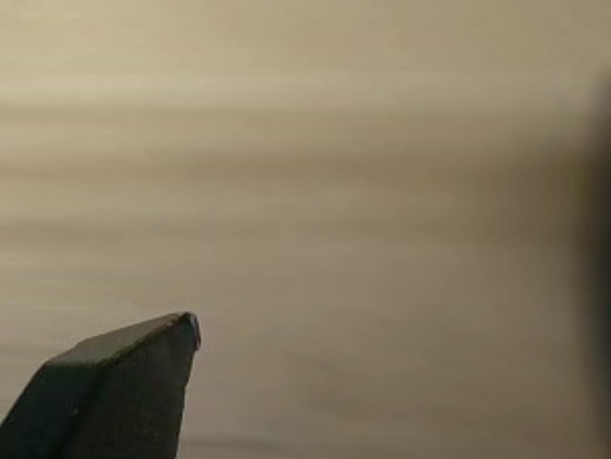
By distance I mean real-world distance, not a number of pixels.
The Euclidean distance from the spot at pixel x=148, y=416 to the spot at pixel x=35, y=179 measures 134 mm.
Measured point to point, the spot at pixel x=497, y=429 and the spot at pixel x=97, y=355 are 114 mm apart.
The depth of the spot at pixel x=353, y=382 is 181 mm.
